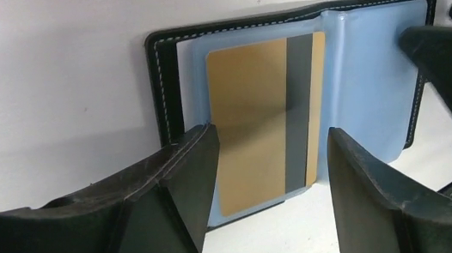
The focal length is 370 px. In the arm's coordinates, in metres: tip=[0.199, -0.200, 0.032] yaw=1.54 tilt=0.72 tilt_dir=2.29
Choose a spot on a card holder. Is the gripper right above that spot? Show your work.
Card holder: at (281, 75)
Going straight down, the gripper lands at: (251, 116)
Offset right in the picture: about 0.015 m
Offset up in the picture: about 0.016 m
Picture right, in the arm's axes = (cos(yaw), sin(yaw)) = (cos(1.54), sin(1.54)) = (0.031, 1.000)
Picture up, in the arm's axes = (-sin(yaw), cos(yaw)) = (-1.000, 0.031)
Move = offset right * picture right + offset up * picture up = 0.015 * (0.031, 1.000) + 0.016 * (-1.000, 0.031) = (-0.016, 0.015) m
New position = tip + move = (0.199, -0.200) + (-0.016, 0.015) = (0.183, -0.185) m
Length of the move = sqrt((-0.016)^2 + 0.015^2) = 0.022 m
Lined up (within 0.02 m)? 0.022 >= 0.02, so no
